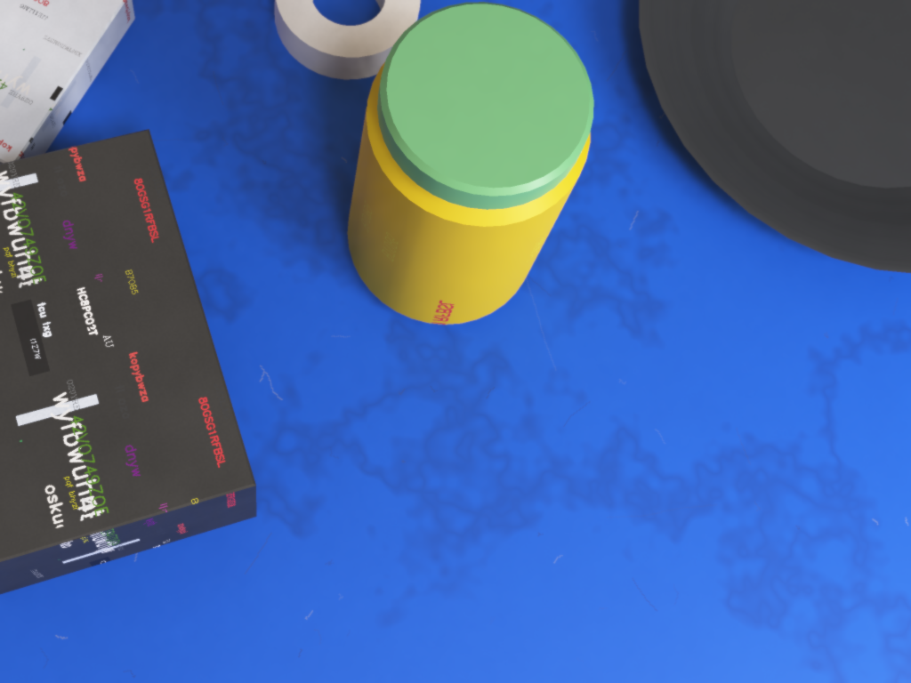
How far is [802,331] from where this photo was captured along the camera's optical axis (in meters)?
0.582

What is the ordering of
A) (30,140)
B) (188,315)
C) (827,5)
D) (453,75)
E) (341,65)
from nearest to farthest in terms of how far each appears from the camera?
(453,75) → (188,315) → (30,140) → (341,65) → (827,5)

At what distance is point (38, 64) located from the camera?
549 millimetres

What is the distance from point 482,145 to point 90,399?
0.161 meters

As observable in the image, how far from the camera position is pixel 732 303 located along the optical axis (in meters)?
0.582

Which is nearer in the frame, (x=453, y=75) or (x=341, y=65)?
(x=453, y=75)

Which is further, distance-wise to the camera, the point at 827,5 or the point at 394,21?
the point at 827,5

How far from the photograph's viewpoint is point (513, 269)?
1.680 ft

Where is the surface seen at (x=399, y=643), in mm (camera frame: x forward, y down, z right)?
(519, 115, -21)

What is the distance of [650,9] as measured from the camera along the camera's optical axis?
1.954 ft

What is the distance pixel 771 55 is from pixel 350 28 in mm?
192

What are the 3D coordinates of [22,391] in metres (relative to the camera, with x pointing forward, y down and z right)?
(0.469, 0.017, -0.149)

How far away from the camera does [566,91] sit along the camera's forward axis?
1.493 ft

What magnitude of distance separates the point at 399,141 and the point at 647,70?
0.206 metres

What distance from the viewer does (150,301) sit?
486 millimetres

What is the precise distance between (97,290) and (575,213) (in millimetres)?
208

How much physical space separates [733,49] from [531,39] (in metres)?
0.188

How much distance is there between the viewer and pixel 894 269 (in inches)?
22.48

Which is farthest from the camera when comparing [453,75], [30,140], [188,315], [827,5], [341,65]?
[827,5]

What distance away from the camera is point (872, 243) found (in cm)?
58.0

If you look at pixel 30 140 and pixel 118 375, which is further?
pixel 30 140

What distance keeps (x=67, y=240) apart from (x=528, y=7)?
24.1 centimetres

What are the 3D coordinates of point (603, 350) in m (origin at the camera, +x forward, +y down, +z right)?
(0.567, 0.004, 0.061)
